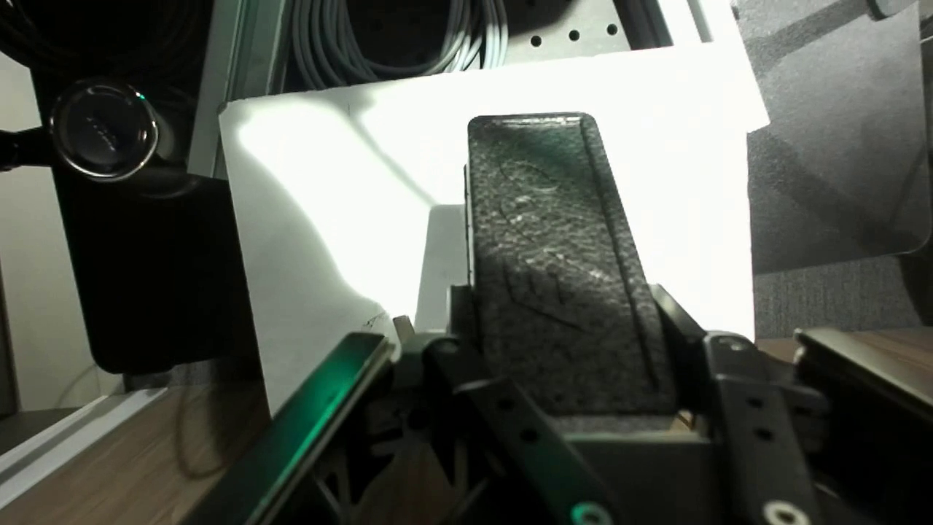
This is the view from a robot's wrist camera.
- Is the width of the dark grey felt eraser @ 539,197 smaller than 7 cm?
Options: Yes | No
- Yes
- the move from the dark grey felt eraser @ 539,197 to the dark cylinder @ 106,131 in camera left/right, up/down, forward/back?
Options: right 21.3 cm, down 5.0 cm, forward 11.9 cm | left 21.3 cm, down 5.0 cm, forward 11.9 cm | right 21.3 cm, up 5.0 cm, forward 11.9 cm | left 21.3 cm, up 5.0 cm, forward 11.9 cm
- left 21.3 cm, up 5.0 cm, forward 11.9 cm
